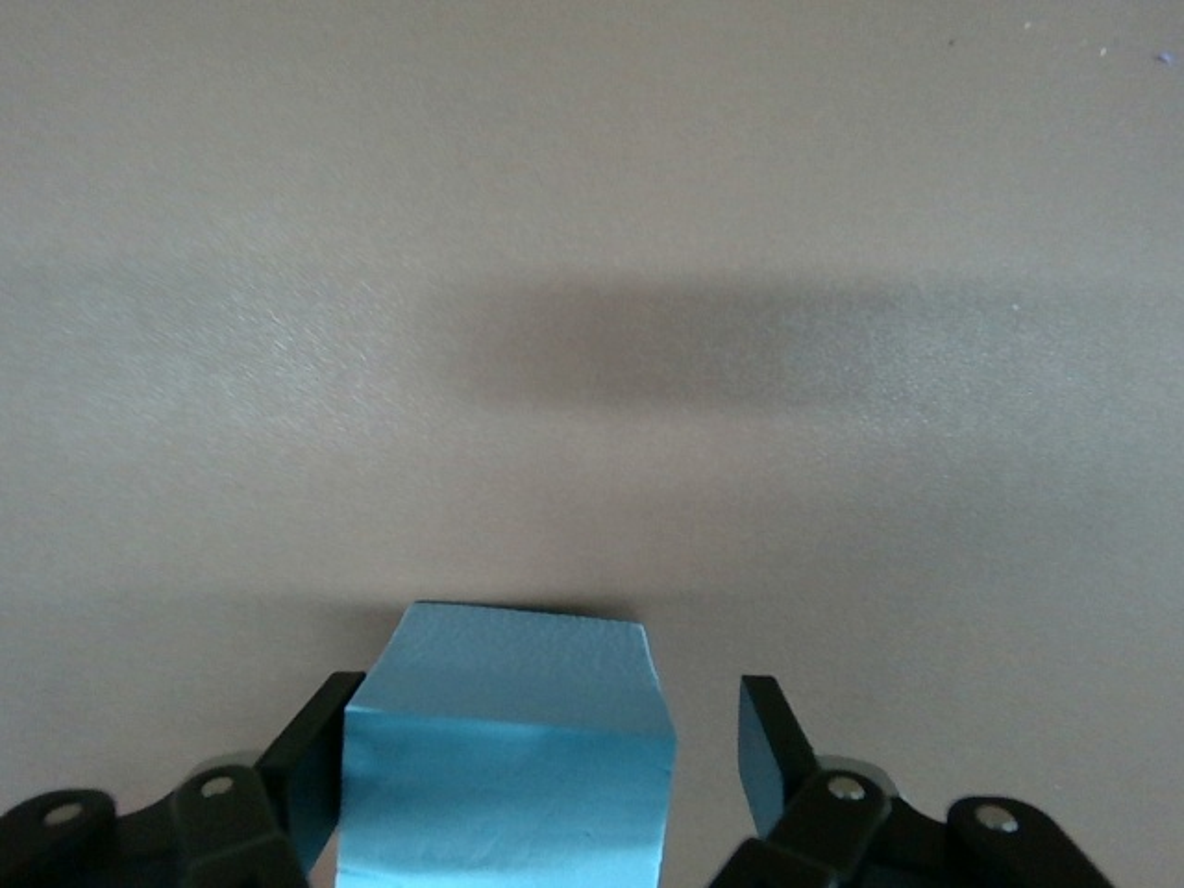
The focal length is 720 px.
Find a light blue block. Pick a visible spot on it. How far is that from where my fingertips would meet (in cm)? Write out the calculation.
Where the fingertips would meet: pixel (552, 722), depth ~ 16.4 cm
Light blue block: pixel (511, 731), depth ~ 12.8 cm
Forward = object depth - fingertip depth = 12.8 - 16.4 = -3.6 cm
Right of the fingertips ~ -0.5 cm
Down from the fingertips ~ -1.2 cm
Distance = sqrt(forward**2 + right**2 + down**2) = sqrt((-3.6)**2 + (-0.5)**2 + (-1.2)**2) = 3.8 cm
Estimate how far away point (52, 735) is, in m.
0.18
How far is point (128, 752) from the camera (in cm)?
18.3
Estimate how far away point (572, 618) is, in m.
0.18
